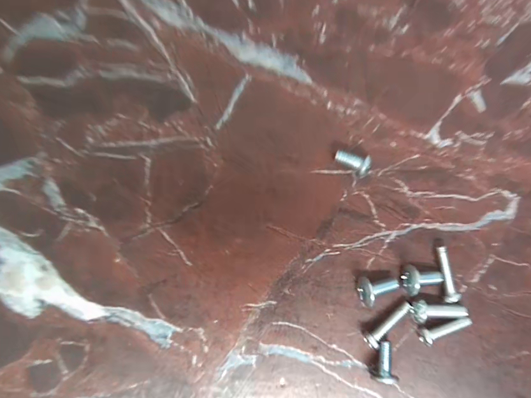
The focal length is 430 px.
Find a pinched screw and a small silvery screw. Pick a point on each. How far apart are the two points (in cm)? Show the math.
Pinched screw: pixel (424, 309), depth: about 17.4 cm
Small silvery screw: pixel (373, 336), depth: about 17.2 cm
Difference in the image plane: about 2.3 cm
Depth difference = 17.4 - 17.2 = 0.2 cm
Total distance = sqrt(difference in the image plane^2 + depth difference^2) = sqrt(2.3^2 + 0.2^2) = 2.3 cm
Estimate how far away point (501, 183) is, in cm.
18.0
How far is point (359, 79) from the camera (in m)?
0.164
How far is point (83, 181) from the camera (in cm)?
15.1
